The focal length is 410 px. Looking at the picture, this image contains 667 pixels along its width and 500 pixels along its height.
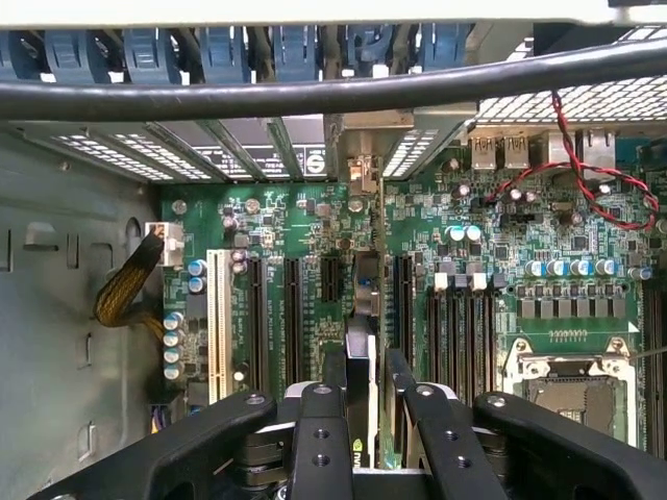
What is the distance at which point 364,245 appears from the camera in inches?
9.21

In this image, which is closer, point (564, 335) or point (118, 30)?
point (118, 30)

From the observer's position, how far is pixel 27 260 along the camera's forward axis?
0.142m

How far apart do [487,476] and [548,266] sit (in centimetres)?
18.8

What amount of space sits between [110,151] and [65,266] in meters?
0.049

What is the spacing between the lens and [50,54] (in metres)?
0.108

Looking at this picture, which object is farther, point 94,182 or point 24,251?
point 94,182

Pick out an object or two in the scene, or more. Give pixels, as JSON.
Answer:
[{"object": "gpu", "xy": [362, 345]}]

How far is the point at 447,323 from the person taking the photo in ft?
0.753

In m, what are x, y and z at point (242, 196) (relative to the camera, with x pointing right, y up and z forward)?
(-0.052, 0.033, 0.234)

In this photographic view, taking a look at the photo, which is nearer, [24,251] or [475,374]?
[24,251]

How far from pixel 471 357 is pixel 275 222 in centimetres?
13.4

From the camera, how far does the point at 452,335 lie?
9.03 inches

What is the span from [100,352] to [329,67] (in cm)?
15.9

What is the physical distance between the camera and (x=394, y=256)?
0.762ft

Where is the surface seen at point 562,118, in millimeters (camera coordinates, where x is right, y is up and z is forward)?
(68, 40, 120)

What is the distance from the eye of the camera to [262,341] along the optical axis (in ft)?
0.753

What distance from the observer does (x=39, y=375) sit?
0.147 meters
